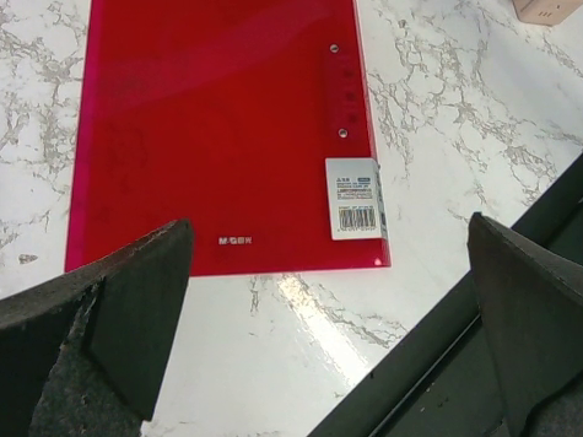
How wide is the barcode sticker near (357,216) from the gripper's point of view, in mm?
45 millimeters

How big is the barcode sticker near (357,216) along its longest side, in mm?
69 millimeters

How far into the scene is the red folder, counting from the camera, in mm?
408 millimeters

